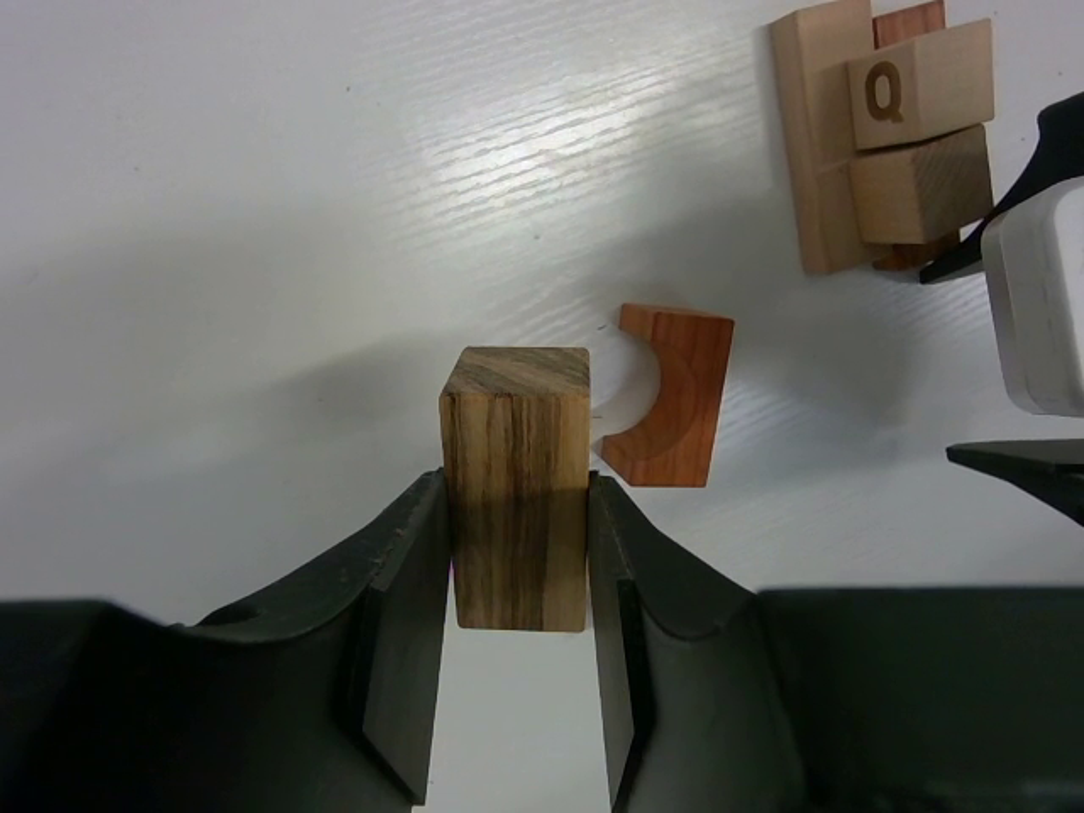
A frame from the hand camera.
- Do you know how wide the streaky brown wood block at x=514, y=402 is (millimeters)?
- 28 millimeters
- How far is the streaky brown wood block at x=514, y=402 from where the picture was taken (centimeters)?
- 12.8 centimeters
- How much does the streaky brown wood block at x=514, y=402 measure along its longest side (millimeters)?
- 63 millimeters
